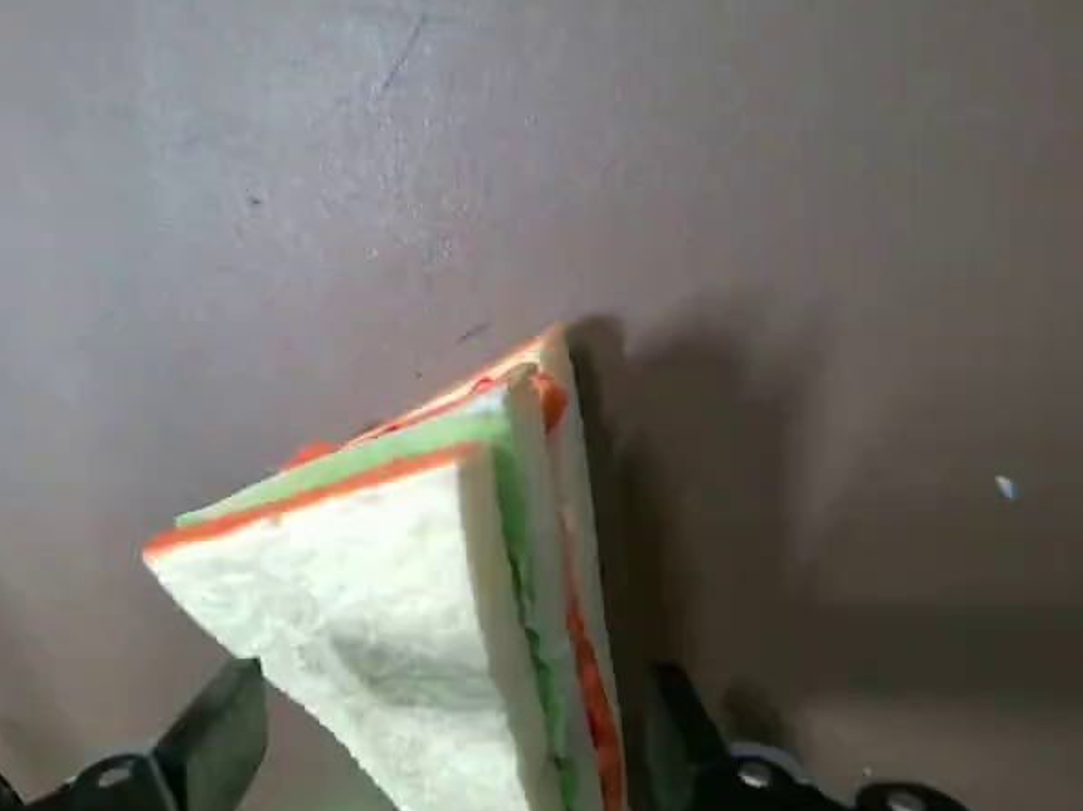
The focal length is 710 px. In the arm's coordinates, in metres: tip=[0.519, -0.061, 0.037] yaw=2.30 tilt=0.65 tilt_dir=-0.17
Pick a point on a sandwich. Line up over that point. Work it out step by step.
Sandwich: pixel (379, 617)
Where the gripper would land: (459, 675)
Gap right in the image ≈ -0.008 m
Gap up in the image ≈ 0.024 m
Image right, in the arm's axes = (cos(yaw), sin(yaw)) = (cos(2.30), sin(2.30)) = (-0.666, 0.746)
Image up, in the arm's axes = (-sin(yaw), cos(yaw)) = (-0.746, -0.666)
Move = gap right × image right + gap up × image up = -0.008 × (-0.666, 0.746) + 0.024 × (-0.746, -0.666) = (-0.013, -0.022) m
Goal = tip + move = (0.519, -0.061) + (-0.013, -0.022) = (0.506, -0.083) m
Length of the move = √((-0.013)² + (-0.022)²) = 0.026 m
Lined up already (within 0.02 m)? 0.026 ≥ 0.02, so no
